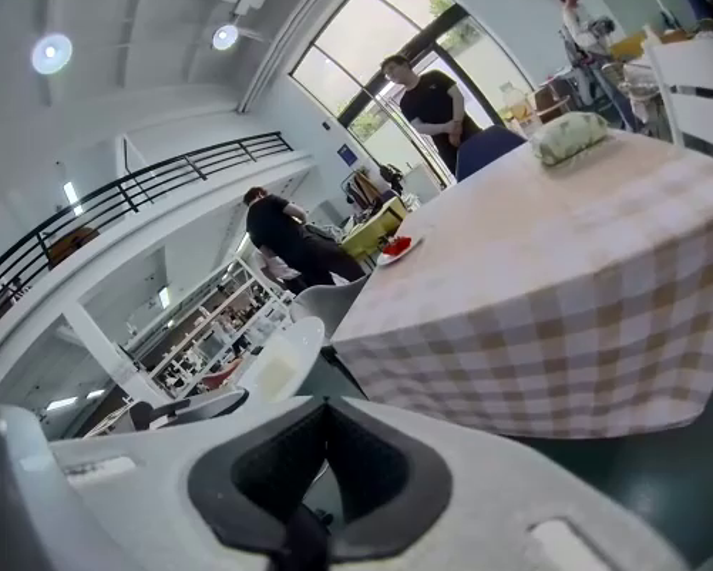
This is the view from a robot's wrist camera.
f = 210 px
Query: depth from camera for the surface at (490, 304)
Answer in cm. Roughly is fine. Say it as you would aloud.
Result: Twenty-three centimetres.
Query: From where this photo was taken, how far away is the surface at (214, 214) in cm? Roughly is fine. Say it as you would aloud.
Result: Two hundred seventy-three centimetres.
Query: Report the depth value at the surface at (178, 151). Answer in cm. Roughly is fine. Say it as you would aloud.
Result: Two hundred fifty-six centimetres.
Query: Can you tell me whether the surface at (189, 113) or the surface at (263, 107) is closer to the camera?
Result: The surface at (189, 113).
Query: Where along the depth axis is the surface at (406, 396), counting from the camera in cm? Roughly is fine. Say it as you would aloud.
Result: Forty-four centimetres.
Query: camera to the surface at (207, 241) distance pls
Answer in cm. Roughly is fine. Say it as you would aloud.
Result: Three hundred thirty-four centimetres.
